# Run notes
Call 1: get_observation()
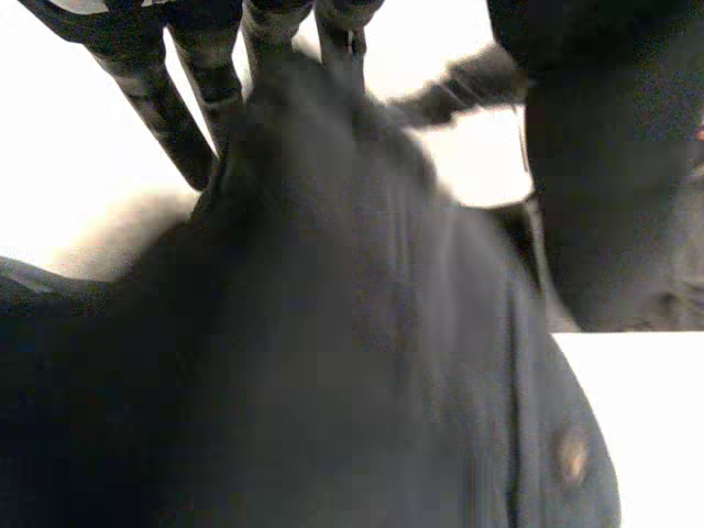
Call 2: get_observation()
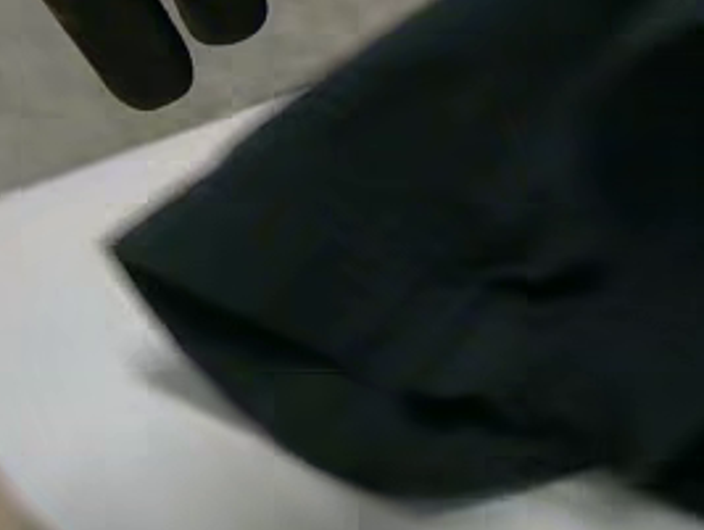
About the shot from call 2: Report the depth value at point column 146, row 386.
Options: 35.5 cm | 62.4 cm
35.5 cm
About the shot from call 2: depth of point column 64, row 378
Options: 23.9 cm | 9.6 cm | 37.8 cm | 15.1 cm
37.8 cm
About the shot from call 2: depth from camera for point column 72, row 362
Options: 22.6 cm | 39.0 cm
39.0 cm
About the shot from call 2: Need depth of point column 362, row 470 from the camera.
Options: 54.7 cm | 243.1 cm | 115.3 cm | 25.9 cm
25.9 cm
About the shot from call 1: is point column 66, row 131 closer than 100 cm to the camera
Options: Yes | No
Yes
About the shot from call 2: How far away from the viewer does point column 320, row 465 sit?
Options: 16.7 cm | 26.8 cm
26.8 cm
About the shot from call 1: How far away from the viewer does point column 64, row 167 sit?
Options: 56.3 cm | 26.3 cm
56.3 cm
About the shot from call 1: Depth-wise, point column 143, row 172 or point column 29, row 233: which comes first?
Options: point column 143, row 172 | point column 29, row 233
point column 29, row 233
